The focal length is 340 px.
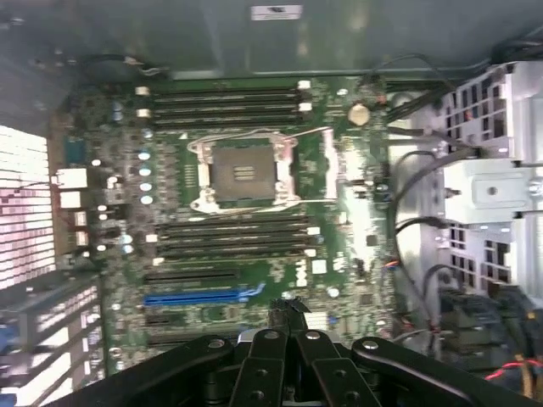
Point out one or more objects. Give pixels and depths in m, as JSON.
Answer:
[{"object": "drive cage", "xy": [492, 195], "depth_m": 0.251}, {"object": "green motherboard", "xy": [339, 221], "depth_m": 0.326}, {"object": "empty processor socket", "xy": [243, 170], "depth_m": 0.319}]

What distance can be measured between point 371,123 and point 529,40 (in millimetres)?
132

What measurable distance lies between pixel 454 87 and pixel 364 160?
110 mm

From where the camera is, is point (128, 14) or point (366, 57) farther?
point (366, 57)

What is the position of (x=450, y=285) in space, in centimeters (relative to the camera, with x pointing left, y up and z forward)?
(-18.6, -8.1, 34.2)

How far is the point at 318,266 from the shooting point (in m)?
0.326

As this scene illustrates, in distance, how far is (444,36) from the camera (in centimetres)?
25.6

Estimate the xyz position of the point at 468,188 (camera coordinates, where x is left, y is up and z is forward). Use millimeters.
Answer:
(-149, 14, 250)

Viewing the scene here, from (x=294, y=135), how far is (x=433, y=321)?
21.4 centimetres

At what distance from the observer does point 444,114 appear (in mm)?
340

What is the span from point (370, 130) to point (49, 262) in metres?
0.310

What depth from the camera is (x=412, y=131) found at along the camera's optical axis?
34.4 centimetres

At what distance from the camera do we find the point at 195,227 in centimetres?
31.8

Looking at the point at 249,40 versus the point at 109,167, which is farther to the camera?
the point at 109,167

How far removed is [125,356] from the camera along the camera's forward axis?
0.320 meters

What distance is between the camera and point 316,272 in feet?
1.070

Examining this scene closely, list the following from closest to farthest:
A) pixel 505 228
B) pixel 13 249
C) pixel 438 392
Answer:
pixel 438 392, pixel 13 249, pixel 505 228

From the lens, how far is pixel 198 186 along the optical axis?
12.53 inches
